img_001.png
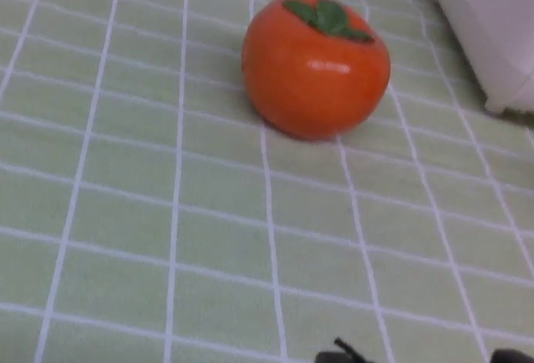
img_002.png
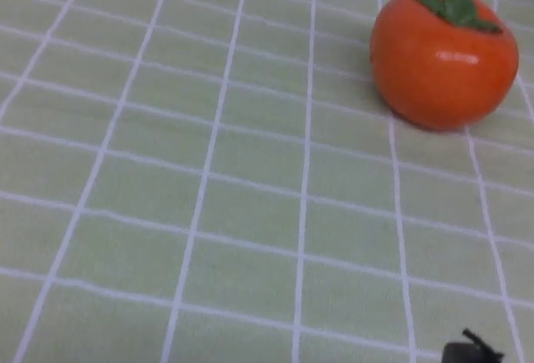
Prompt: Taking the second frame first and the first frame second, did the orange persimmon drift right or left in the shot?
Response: left

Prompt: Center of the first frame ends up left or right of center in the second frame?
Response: right

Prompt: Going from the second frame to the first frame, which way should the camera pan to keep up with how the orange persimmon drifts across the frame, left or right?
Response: left

